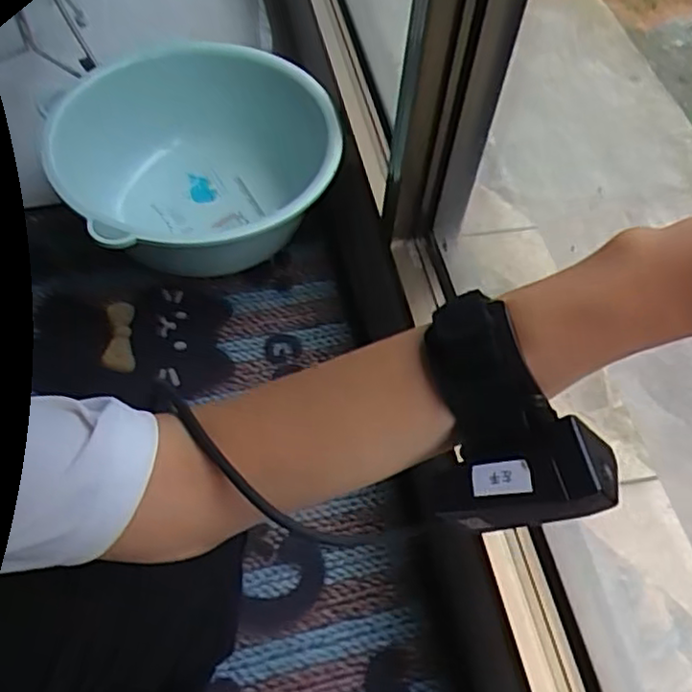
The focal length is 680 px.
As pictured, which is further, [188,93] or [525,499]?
[188,93]

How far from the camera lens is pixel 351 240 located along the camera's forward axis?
847mm

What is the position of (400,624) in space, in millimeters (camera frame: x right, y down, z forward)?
(53, 270, 664)

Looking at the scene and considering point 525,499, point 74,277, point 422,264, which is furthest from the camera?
point 74,277

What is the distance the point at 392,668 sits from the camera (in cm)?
64.2

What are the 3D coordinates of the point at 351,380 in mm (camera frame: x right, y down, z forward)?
(2, 15, 301)

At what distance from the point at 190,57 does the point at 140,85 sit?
0.076 metres

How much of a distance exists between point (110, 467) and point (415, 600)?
473 mm

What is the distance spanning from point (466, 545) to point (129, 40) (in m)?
1.037

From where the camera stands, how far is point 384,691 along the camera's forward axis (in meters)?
0.631

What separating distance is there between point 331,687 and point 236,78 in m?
0.733

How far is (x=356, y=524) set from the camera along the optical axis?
71.4 centimetres

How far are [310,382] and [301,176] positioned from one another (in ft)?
2.166

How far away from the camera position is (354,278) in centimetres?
85.3

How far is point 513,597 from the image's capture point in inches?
20.72

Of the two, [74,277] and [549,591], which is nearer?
[549,591]

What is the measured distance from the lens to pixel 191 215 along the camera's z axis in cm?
92.0

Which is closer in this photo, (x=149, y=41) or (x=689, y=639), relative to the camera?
(x=689, y=639)

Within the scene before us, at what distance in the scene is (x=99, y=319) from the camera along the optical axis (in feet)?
2.743

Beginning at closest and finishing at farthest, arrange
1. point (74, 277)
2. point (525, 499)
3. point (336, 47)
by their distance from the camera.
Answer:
point (525, 499) < point (74, 277) < point (336, 47)

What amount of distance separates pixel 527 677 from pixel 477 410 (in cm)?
32.6

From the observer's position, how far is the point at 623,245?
0.843 feet

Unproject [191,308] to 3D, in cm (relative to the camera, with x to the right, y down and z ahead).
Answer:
(-19.1, -4.7, 84.2)
